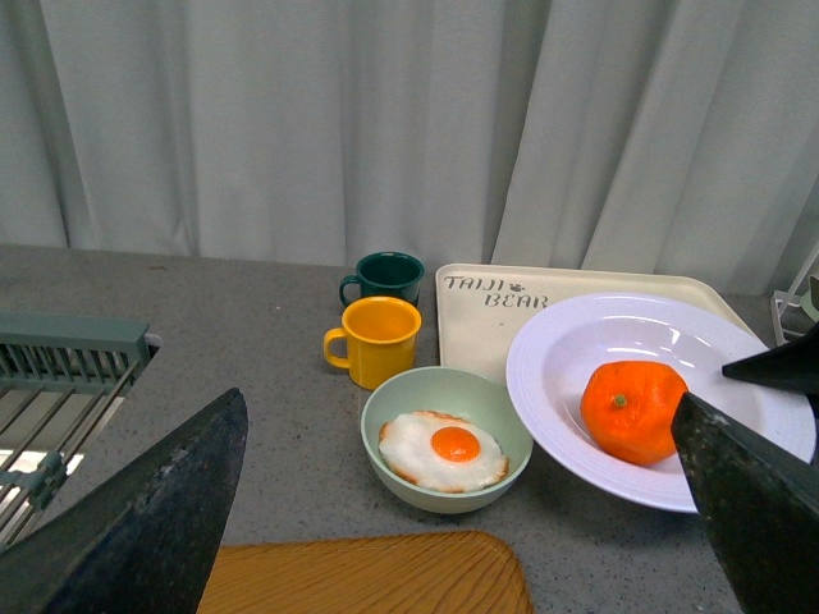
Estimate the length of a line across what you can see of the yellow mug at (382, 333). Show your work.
Real span: about 9.3 cm
Edge pixels: (350, 375), (406, 302)
Span in pixels = sqrt((406 - 350)^2 + (375 - 302)^2) = 92 px
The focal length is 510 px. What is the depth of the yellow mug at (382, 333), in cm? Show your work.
Distance from the camera = focal length * real span / span in pixels = 510 * 9.3 / 92 = 51.6 cm
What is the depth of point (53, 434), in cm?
51.9
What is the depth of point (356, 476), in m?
0.424
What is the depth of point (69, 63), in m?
0.577
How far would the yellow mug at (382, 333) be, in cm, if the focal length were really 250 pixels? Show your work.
Distance from the camera = focal length * real span / span in pixels = 250 * 9.3 / 92 = 25.3 cm
